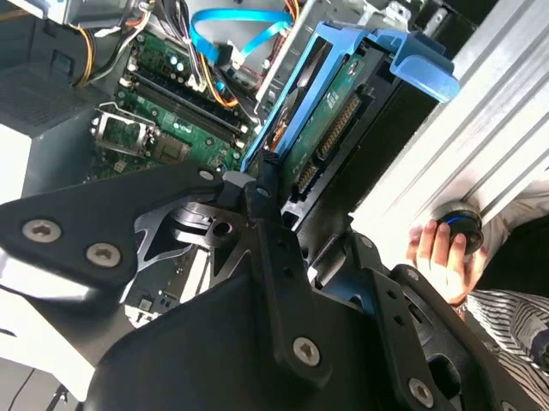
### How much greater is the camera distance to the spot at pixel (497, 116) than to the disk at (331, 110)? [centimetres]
29.3 centimetres

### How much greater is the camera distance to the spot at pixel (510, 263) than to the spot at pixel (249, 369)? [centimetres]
65.9 centimetres

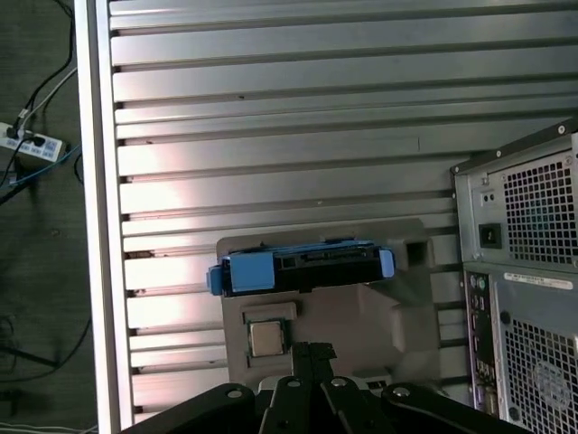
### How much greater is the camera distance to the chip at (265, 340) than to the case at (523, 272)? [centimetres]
7.3 centimetres

